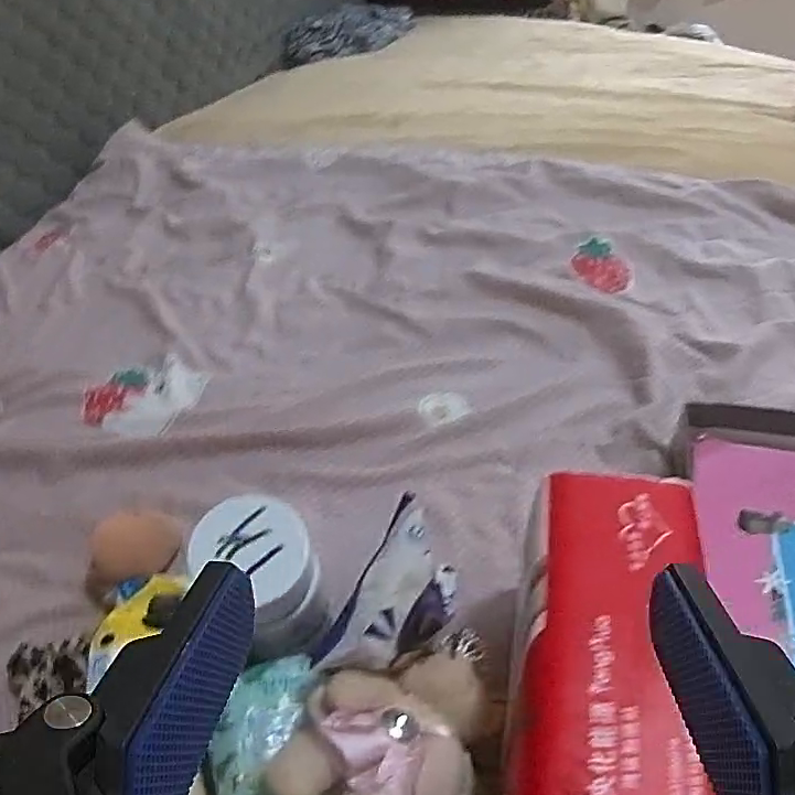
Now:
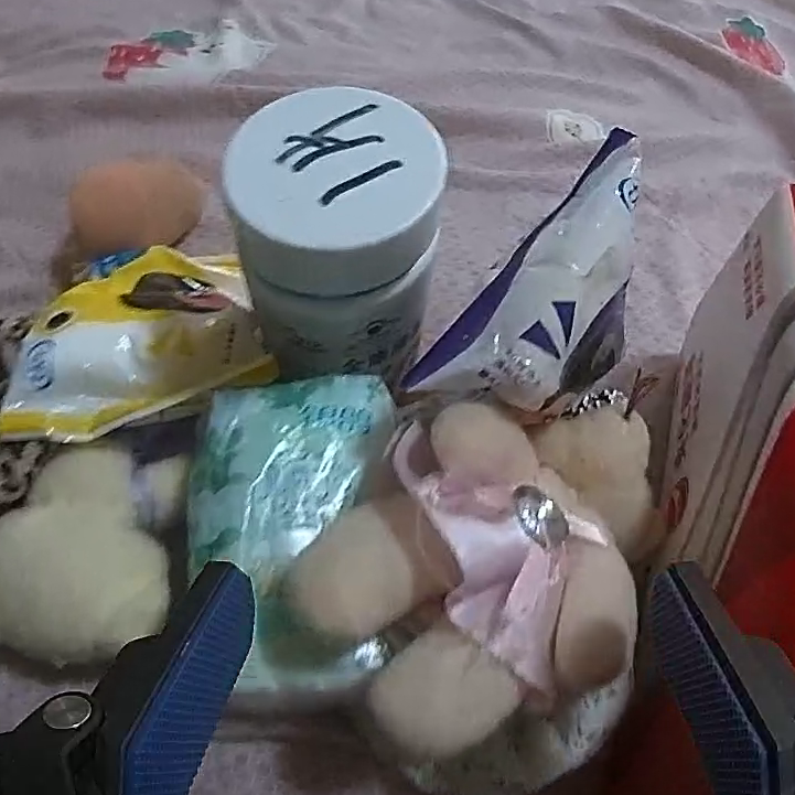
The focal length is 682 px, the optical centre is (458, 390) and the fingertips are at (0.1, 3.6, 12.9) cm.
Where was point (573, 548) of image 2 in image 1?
[424, 738]
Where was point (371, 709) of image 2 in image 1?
out of view
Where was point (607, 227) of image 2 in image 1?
[404, 559]
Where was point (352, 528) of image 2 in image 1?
[296, 745]
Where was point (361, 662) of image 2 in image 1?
out of view
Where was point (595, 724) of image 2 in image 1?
out of view
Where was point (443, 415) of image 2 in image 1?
[333, 679]
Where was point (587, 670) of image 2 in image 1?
out of view
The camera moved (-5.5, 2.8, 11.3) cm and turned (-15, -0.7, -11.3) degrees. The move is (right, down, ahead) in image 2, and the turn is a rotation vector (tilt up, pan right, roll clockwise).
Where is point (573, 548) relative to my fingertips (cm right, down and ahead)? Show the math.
Match in image 1: (424, 738)
Lens distortion: too large to triangulate
Depth by eye ≈ 13.9 cm
Right of the camera = (x - centre x) × depth / focal length = (573 - 458) × 13.9 / 682 = 2.3 cm
Down from the camera = (y - centre y) × depth / focal length = (548 - 390) × 13.9 / 682 = 3.2 cm
From the fingertips = (right, down, depth) - fingertips = (2.3, 3.2, 13.9) - (0.1, 3.6, 12.9) = (2.2, -0.4, 1.0) cm
Between the fingers? maybe
